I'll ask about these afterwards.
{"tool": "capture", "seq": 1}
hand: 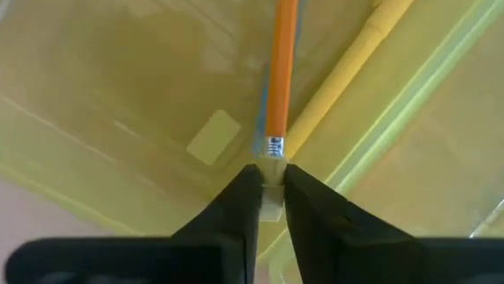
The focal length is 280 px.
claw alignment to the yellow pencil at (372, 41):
Right: 0.047 m and up: 0.050 m
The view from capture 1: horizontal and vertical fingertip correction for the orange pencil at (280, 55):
Right: 0.004 m and up: 0.046 m
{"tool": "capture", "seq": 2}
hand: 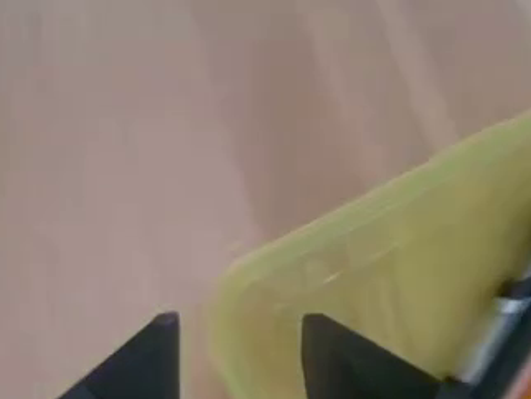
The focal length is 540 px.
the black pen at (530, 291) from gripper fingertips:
0.152 m
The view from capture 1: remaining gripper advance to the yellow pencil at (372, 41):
0.034 m
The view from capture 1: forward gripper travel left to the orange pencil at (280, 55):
0.009 m
